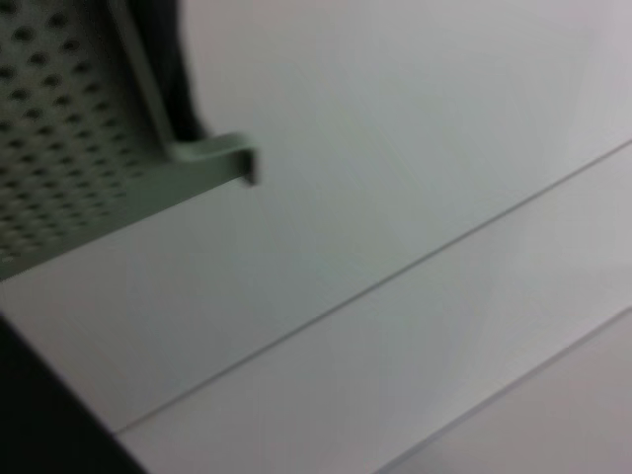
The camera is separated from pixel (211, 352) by 61 cm.
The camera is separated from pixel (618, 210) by 84 cm.
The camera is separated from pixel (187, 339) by 59 cm.
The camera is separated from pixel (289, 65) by 48 cm.
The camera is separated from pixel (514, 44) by 58 cm.
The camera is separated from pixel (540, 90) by 64 cm.
